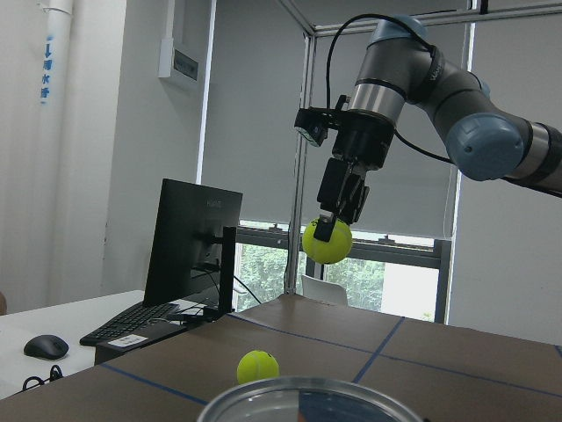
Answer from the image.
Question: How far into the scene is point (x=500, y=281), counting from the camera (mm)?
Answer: 2238 millimetres.

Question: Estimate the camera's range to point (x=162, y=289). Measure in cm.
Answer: 102.2 centimetres.

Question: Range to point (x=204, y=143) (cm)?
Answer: 296.4 centimetres.

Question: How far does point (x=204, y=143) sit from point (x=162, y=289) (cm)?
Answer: 207.9 centimetres.

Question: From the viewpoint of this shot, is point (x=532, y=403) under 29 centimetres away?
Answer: No.

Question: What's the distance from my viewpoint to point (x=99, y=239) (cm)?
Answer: 224.5 centimetres.

